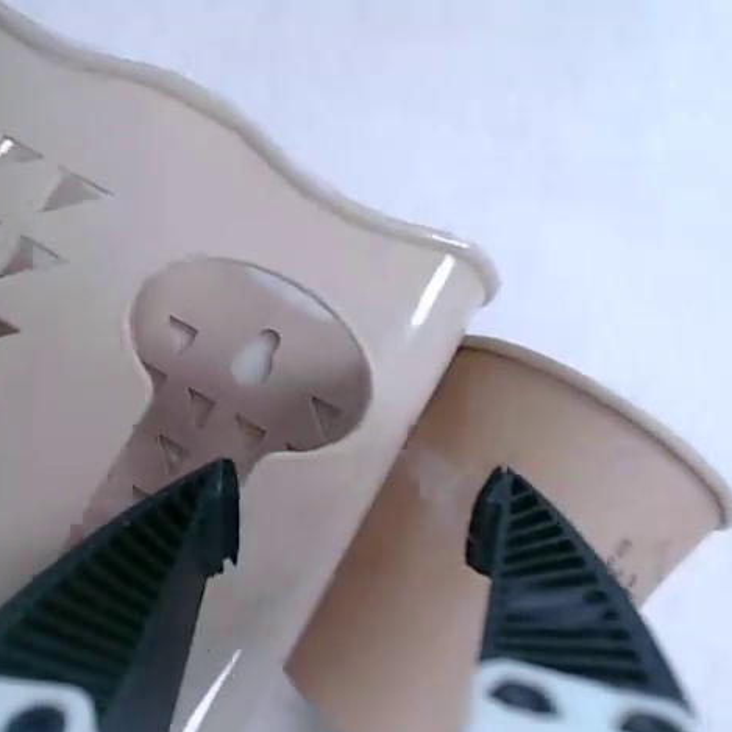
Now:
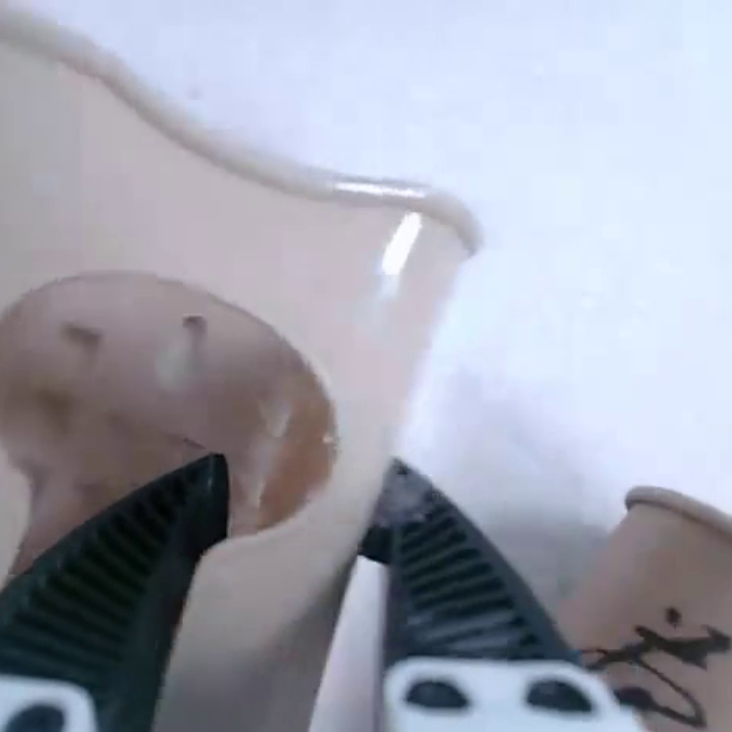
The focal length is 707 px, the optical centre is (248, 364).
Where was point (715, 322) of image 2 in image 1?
[679, 354]
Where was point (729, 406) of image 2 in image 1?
[691, 424]
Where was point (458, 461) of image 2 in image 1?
hidden
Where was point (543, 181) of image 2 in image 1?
[539, 232]
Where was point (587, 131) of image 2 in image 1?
[575, 194]
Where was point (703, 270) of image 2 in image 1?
[669, 311]
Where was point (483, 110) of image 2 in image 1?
[490, 172]
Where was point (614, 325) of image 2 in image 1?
[595, 351]
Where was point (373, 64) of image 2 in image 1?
[403, 132]
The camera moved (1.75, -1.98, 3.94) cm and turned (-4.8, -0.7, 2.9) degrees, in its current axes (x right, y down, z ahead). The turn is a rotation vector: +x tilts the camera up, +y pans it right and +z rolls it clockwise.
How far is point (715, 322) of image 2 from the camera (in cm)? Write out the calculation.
In image 1: (679, 354)
Lens distortion: small
Without the rotation = (679, 354) rotated by (4.8, 0.7, -2.9) degrees = (691, 272)
Disparity in y = 272 - 322 = -50 px
Pixels from centre = 272 - 364 = -92 px
Depth = (focal length · move down - pixels from centre · move ahead) / disparity = (707 · (-1.98) - (-92) · 3.94) / (-50) = (-1399.86 - (-362.48)) / (-50) = -1037.38 / (-50) = 20.7 cm
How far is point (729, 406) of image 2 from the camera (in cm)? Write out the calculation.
In image 1: (691, 424)
Lens distortion: small
Without the rotation = (691, 424) rotated by (4.8, 0.7, -2.9) degrees = (703, 342)
Disparity in y = 342 - 406 = -64 px
Pixels from centre = 342 - 364 = -22 px
Depth = (focal length · move down - pixels from centre · move ahead) / disparity = (707 · (-1.98) - (-22) · 3.94) / (-64) = (-1399.86 - (-86.68)) / (-64) = -1313.18 / (-64) = 20.5 cm
